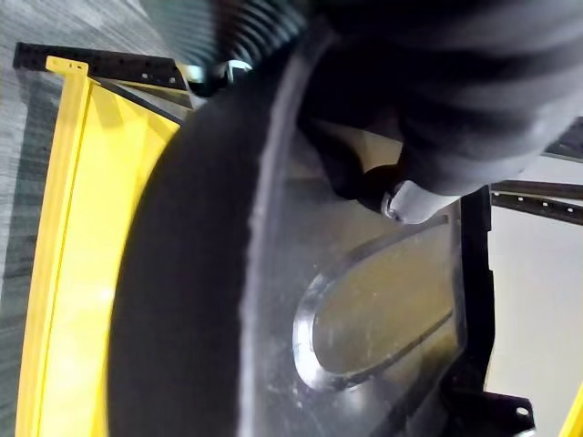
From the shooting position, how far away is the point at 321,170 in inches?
3.91

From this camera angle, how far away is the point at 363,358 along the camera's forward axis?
4.80 inches

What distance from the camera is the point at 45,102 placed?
0.571 metres

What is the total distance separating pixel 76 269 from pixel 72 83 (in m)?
0.318

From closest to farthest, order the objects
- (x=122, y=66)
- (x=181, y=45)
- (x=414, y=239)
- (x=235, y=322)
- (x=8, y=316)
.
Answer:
(x=235, y=322) → (x=181, y=45) → (x=414, y=239) → (x=122, y=66) → (x=8, y=316)

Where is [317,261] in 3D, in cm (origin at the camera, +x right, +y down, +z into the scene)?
(0.7, 0.9, 9.9)

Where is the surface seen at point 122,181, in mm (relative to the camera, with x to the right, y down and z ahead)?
(-337, -102, 551)

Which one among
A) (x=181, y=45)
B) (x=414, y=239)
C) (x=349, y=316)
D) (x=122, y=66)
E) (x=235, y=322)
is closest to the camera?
(x=235, y=322)

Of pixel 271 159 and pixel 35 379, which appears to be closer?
pixel 271 159

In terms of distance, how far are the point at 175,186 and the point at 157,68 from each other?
539 millimetres

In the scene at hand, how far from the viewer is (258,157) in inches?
1.93

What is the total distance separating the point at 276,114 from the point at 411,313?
0.144 metres

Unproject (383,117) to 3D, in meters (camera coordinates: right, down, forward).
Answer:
(0.028, -0.038, 0.094)

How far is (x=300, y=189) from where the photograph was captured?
0.092 meters

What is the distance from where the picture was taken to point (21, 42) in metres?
0.505

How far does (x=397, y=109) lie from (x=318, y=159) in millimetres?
35

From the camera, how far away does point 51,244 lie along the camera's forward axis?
479 millimetres

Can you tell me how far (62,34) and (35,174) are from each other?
282 mm

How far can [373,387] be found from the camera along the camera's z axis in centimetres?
12.4

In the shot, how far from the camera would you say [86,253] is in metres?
0.520

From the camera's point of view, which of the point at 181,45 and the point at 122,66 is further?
the point at 122,66

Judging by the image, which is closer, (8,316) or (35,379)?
(35,379)

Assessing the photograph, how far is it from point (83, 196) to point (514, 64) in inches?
23.78
